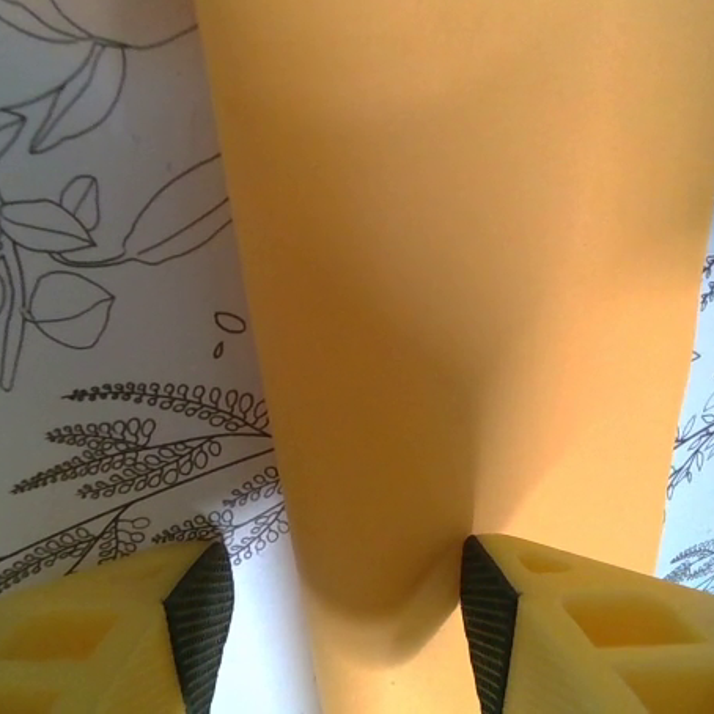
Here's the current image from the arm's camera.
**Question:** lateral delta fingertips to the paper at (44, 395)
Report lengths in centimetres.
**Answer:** Left 3.6 cm.

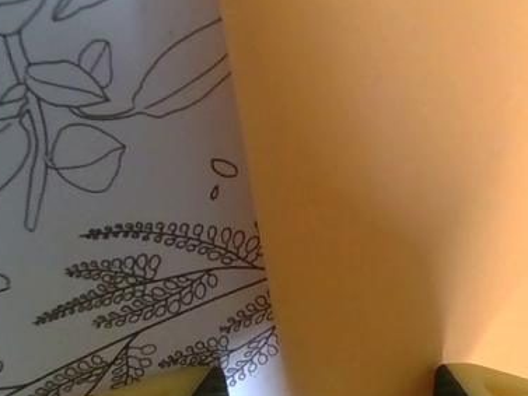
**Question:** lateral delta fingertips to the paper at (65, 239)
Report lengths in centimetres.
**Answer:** Left 3.6 cm.

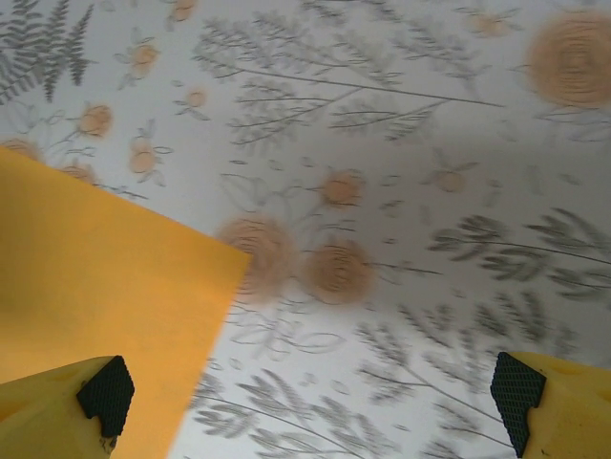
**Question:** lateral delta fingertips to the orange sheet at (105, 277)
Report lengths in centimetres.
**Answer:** Left 10.2 cm.

